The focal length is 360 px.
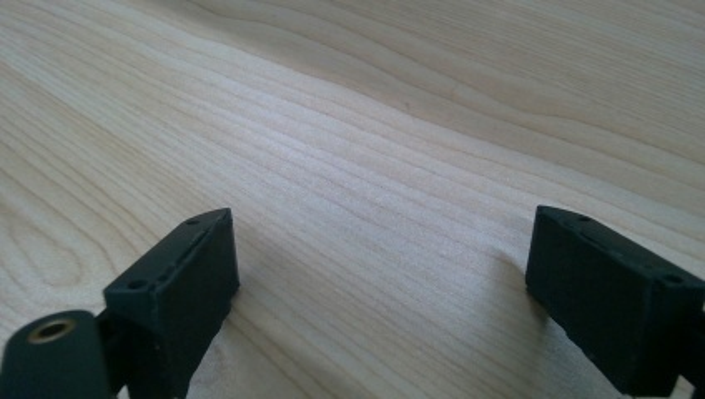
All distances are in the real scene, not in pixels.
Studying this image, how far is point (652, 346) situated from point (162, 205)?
0.128 metres

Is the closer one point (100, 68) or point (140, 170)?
point (140, 170)

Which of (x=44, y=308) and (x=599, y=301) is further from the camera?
(x=44, y=308)

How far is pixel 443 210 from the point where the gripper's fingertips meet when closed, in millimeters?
22

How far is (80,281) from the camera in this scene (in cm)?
10.6

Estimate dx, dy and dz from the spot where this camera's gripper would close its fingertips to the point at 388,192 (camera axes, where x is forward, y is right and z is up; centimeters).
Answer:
(0.8, 0.3, 0.9)

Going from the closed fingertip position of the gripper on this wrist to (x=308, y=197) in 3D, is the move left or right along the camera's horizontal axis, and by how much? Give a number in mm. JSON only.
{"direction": "left", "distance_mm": 23}

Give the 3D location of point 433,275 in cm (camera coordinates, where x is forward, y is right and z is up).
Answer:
(10.7, 2.4, -2.3)

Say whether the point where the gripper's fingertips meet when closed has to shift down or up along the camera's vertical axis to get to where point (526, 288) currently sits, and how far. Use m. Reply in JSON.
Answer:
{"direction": "down", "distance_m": 0.020}

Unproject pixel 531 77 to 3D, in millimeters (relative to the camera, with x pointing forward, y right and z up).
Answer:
(145, 73, 49)

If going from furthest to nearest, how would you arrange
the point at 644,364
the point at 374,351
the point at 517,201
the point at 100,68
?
the point at 100,68
the point at 517,201
the point at 374,351
the point at 644,364

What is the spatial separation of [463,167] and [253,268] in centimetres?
7.7

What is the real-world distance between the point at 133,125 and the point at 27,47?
0.070 m

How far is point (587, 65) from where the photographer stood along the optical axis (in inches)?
5.87

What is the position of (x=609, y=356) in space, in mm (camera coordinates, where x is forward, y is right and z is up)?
(66, 48, -29)

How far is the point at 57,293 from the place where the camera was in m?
0.104

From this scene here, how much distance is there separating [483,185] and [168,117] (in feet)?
0.382

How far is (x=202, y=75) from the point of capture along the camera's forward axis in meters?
0.144

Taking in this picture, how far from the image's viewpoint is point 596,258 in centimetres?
6.8

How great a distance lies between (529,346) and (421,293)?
32 millimetres

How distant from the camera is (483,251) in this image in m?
0.111

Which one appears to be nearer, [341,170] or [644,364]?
[644,364]

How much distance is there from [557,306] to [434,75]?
3.91 inches

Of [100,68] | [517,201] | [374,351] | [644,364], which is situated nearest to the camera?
[644,364]

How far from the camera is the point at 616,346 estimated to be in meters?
0.065

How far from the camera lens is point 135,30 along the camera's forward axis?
6.17 inches

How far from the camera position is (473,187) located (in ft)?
0.399
